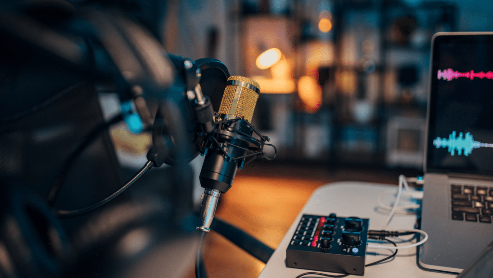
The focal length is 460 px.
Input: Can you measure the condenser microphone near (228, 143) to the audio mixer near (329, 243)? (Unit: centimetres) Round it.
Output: 19 centimetres
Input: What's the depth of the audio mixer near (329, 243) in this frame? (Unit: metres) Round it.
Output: 0.60 metres
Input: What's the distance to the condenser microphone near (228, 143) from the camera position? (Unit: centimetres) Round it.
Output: 54 centimetres
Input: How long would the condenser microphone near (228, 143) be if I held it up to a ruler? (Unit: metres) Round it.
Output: 0.19 metres
